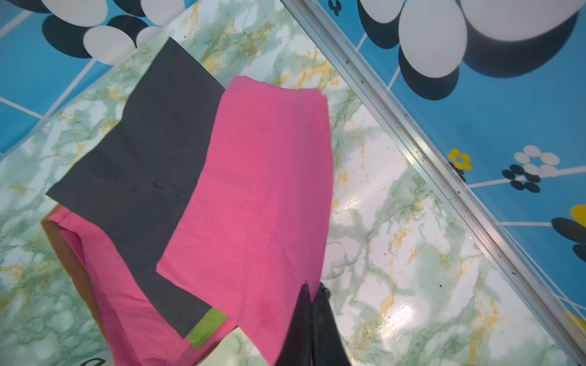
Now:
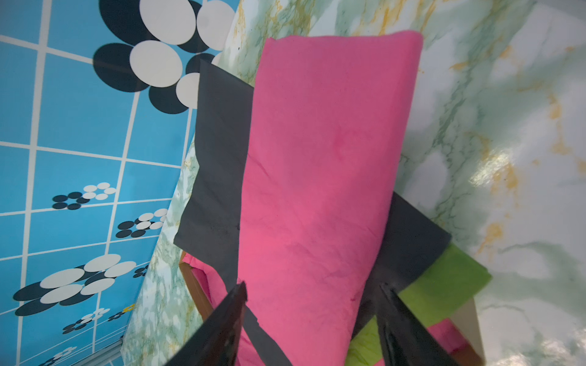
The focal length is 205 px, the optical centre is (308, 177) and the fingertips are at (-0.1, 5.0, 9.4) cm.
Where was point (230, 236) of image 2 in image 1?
[140, 194]
